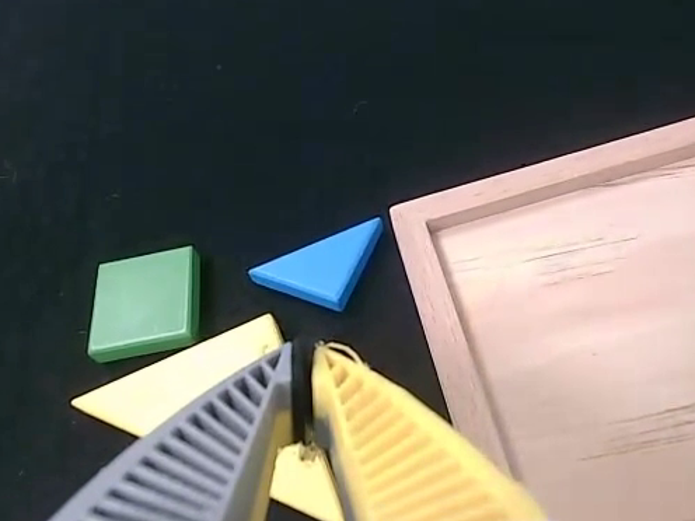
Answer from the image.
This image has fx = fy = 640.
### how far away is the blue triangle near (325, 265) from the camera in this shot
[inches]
Approximately 7.9in

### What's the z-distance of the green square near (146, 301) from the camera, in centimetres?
Approximately 20.3cm

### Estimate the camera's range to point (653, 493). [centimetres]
Approximately 15.7cm

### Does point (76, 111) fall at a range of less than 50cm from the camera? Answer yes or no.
Yes

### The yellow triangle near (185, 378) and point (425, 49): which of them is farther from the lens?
Point (425, 49)

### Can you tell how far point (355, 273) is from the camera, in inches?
Approximately 7.8in

